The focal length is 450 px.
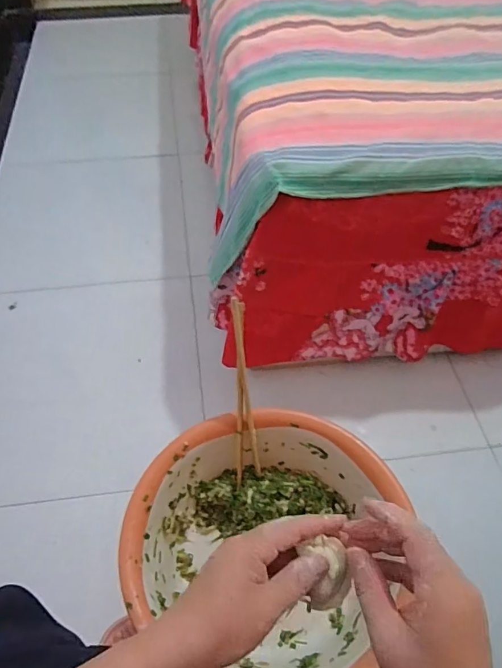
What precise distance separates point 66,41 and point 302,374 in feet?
5.205

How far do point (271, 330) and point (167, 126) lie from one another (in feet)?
3.601

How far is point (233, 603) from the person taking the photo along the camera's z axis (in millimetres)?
244

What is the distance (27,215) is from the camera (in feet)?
4.454

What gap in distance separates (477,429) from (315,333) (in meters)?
0.412

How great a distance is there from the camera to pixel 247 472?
53.5 centimetres

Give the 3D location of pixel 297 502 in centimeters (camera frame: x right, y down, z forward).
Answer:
(5.5, 20.4, 51.2)

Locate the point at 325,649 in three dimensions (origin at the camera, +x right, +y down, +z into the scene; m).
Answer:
(0.078, 0.335, 0.429)

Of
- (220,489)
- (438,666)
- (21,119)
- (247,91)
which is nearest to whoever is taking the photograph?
(438,666)

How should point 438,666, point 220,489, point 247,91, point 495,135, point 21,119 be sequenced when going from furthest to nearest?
point 21,119
point 247,91
point 495,135
point 220,489
point 438,666

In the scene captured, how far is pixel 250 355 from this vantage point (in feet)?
3.026

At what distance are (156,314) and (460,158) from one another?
704 millimetres

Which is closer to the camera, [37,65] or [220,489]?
[220,489]

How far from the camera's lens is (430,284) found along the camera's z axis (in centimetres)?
86.9

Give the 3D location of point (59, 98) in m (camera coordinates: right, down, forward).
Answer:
(-0.715, -0.849, 1.826)

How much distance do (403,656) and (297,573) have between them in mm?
75

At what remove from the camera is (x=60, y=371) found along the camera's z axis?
104.3 cm

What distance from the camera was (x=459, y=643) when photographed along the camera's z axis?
22.2cm

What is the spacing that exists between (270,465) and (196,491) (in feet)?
0.317

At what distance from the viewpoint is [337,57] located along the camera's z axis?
876 millimetres

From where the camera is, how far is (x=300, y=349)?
0.955 m

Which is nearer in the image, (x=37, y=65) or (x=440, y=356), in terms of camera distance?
(x=440, y=356)

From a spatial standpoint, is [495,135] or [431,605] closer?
[431,605]
